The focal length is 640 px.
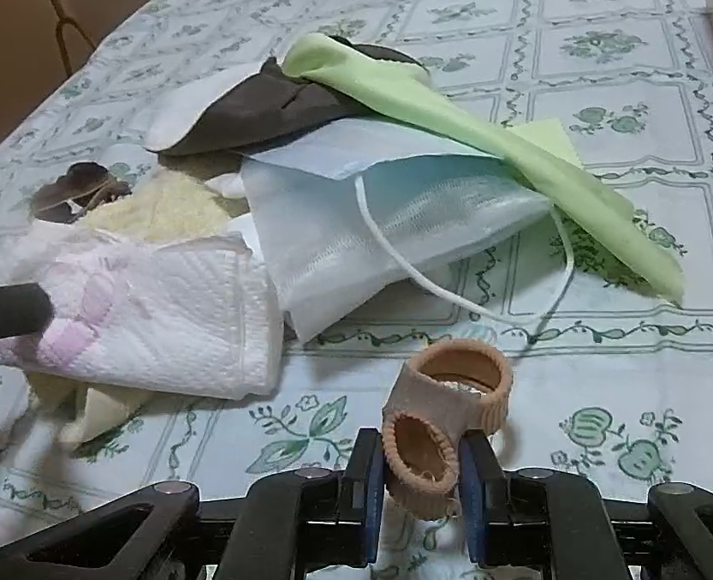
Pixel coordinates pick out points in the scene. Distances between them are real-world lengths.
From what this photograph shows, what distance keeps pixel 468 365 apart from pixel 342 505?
7.2cm

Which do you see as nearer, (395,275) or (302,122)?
(395,275)

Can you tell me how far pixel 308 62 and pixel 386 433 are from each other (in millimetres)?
184

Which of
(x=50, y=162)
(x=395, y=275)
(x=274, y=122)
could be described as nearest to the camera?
(x=395, y=275)

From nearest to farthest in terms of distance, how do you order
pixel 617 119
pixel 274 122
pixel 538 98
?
1. pixel 274 122
2. pixel 617 119
3. pixel 538 98

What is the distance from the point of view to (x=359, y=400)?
21.8cm

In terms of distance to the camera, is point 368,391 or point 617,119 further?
point 617,119

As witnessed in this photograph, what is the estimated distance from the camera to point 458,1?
1.474 feet

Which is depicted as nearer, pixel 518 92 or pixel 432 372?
pixel 432 372

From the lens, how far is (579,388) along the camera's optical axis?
7.54 inches

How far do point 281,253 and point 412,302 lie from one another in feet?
0.19

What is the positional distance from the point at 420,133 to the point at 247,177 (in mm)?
68

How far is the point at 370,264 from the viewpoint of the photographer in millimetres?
207

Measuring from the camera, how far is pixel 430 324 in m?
0.23

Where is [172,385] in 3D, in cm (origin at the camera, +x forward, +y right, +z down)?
(22.5, -6.7, 3.5)

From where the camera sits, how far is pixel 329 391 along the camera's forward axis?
22.4 centimetres

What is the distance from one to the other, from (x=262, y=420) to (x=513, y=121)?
0.626 feet

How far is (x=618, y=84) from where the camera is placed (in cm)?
30.2

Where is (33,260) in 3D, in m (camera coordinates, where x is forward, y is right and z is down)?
(0.227, -0.126, -0.011)

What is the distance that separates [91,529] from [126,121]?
1.433 ft

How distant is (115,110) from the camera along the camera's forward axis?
500 mm

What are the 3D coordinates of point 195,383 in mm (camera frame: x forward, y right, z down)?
(224, -58, 33)

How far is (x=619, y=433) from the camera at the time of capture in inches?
6.91
